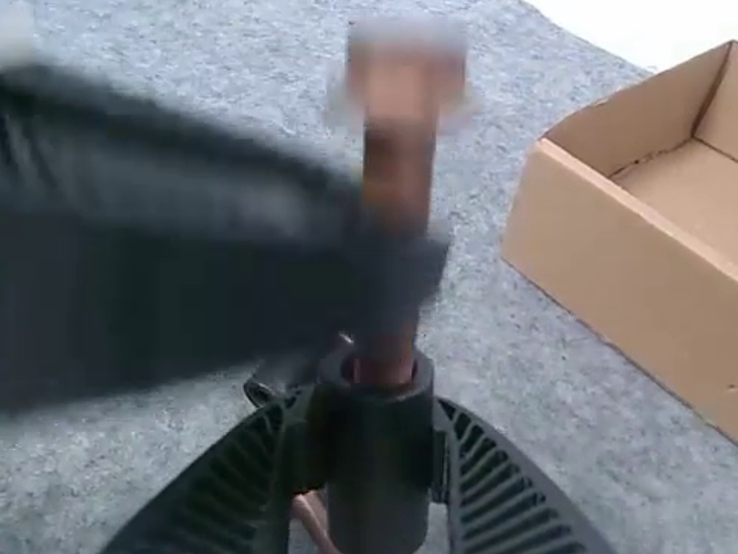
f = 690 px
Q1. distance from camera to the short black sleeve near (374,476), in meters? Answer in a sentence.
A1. Measured from the camera, the short black sleeve near (374,476) is 0.119 m away.

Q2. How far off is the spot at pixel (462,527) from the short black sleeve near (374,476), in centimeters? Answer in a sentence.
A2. From the short black sleeve near (374,476) to the spot at pixel (462,527) it is 2.9 cm.

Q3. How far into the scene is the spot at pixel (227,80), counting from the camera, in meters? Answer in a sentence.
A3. The spot at pixel (227,80) lies at roughly 0.410 m from the camera.

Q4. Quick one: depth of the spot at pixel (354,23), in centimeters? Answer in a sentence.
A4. The spot at pixel (354,23) sits 47.5 cm from the camera.

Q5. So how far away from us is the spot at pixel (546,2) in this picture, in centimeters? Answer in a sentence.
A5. The distance between the lens and the spot at pixel (546,2) is 51.2 cm.

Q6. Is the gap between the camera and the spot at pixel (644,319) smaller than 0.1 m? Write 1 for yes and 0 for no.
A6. 0

